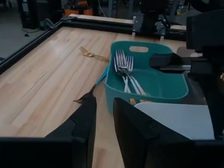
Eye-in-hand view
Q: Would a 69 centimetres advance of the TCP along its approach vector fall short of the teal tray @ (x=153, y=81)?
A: No.
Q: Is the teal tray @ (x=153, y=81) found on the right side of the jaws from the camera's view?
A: Yes.
